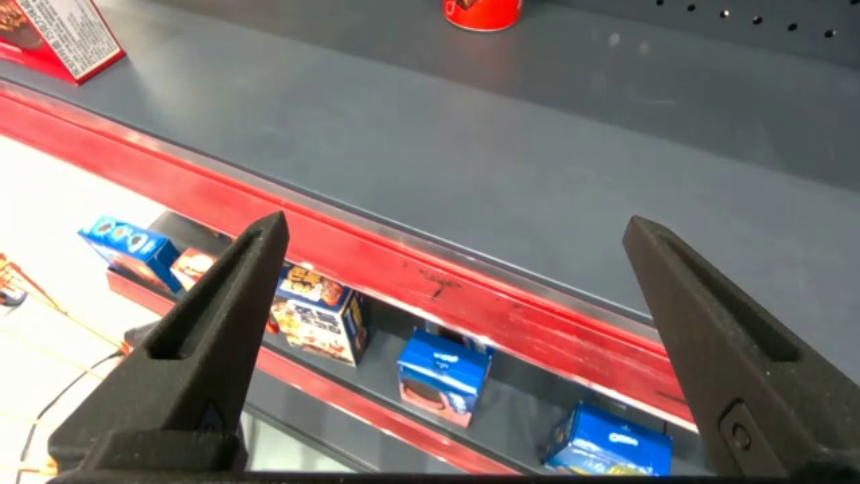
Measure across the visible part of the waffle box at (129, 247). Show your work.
Real size ≈ 14.0 cm
Endpoints: (85, 228), (170, 265)
Size in the image = √((170 − 85)² + (265 − 228)²) = 93 px
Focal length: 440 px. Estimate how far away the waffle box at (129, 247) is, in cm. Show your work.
Distance = focal length × real size ÷ size in the image = 440 × 14.0 ÷ 93 = 66.2 cm
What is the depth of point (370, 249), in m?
0.28
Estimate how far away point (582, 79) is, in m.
0.35
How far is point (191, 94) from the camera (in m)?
0.33
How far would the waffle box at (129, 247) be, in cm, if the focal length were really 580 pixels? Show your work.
Distance = focal length × real size ÷ size in the image = 580 × 14.0 ÷ 93 = 87.3 cm
